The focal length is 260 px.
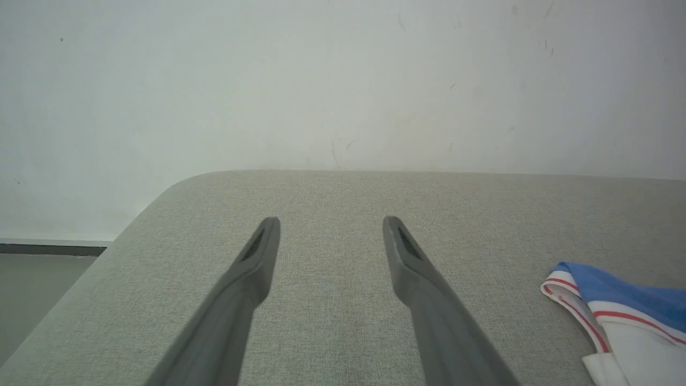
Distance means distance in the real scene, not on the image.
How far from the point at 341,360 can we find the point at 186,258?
7.74 inches

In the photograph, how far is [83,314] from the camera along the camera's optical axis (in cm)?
23.3

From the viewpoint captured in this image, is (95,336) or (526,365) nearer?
(526,365)

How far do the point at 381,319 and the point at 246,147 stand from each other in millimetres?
507

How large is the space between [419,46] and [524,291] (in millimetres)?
436

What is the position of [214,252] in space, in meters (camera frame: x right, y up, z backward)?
(-0.139, -0.073, -0.289)

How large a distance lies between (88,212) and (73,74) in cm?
40.4

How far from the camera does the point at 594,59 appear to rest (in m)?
0.486

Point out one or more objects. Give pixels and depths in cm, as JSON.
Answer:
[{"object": "garment", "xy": [622, 298], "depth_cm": 20.1}, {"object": "pale wall", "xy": [343, 81], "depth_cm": 52.3}]

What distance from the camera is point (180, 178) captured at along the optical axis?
654mm

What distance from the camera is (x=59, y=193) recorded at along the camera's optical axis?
2.239 ft

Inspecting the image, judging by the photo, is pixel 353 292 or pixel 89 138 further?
pixel 89 138

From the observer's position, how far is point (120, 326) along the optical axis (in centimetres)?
22.1

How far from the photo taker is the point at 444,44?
0.482 meters

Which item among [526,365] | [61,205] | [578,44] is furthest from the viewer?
[61,205]

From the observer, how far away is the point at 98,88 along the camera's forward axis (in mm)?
525

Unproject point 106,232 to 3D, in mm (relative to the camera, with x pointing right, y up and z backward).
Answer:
(-693, -139, -759)

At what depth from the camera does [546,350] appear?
0.189m
